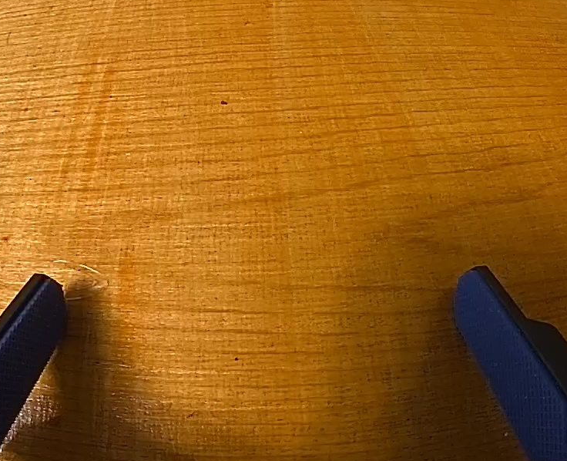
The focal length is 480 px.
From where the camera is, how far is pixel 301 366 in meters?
0.104

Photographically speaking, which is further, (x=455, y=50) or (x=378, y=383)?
(x=455, y=50)

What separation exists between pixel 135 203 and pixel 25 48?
85 millimetres

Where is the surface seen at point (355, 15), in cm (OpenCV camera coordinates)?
(2.7, -7.7, 15.8)

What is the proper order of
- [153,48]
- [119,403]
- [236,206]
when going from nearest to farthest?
[119,403], [236,206], [153,48]

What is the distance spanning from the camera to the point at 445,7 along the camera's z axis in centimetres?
16.4

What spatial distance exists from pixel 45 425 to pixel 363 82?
0.132 meters

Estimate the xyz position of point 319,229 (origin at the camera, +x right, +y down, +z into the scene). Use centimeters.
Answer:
(0.9, 0.0, 12.0)

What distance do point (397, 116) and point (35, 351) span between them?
0.117 metres

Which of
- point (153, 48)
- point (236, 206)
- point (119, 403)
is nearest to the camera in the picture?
point (119, 403)

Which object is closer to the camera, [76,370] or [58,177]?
[76,370]

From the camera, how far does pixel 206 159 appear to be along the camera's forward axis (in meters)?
0.128

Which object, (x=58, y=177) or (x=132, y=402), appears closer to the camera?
(x=132, y=402)

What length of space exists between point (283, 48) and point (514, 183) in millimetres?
86

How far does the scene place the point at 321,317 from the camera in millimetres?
110

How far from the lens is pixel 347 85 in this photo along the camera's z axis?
14.2 centimetres

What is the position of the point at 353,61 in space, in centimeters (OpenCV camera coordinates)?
(2.3, -5.5, 14.7)

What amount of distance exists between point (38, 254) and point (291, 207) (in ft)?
0.224

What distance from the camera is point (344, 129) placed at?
0.134m

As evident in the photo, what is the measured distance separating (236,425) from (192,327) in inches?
0.99

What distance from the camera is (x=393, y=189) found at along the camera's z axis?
4.95 inches

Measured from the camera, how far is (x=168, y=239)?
4.60 inches

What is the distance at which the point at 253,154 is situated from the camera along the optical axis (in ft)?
0.425
